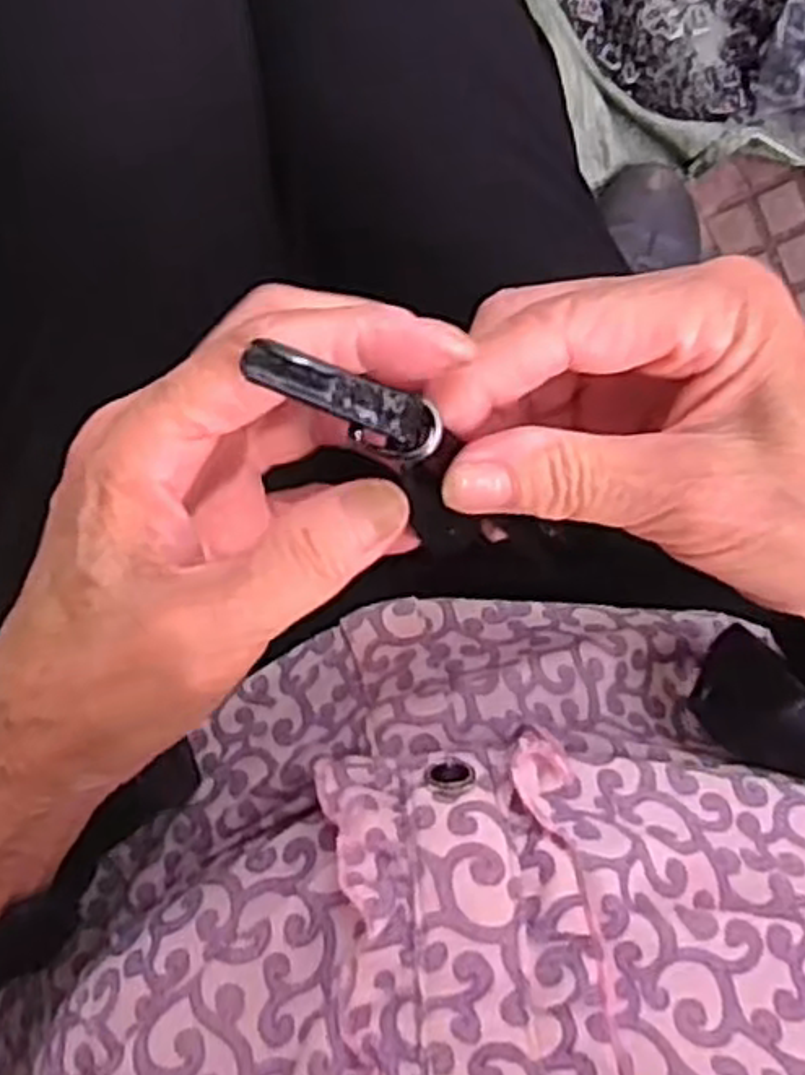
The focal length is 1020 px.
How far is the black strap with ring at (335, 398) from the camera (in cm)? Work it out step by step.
Edge pixels: (239, 365), (444, 439)
True span ≈ 4.9 cm
Apparent span = sqrt((444 - 239)^2 + (439 - 365)^2) = 218 px
Depth = focal length * true span / apparent span = 1020 * 4.9 / 218 = 22.9 cm
